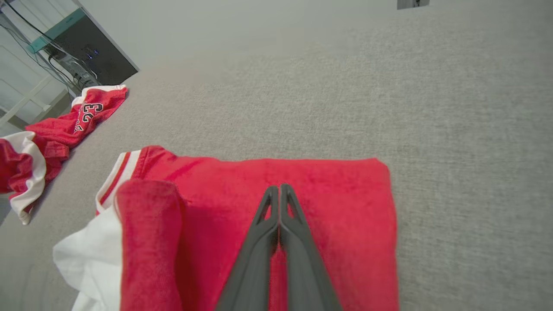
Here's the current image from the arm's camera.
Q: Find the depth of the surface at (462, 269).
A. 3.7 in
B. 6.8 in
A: A
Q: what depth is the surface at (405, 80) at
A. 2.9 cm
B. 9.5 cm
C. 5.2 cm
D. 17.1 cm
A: D
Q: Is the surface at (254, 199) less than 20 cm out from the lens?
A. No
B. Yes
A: B
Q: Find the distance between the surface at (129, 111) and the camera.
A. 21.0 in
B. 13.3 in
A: B
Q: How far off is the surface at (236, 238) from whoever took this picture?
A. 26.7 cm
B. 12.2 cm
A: B
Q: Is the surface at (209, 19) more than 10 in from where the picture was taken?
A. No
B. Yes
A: B
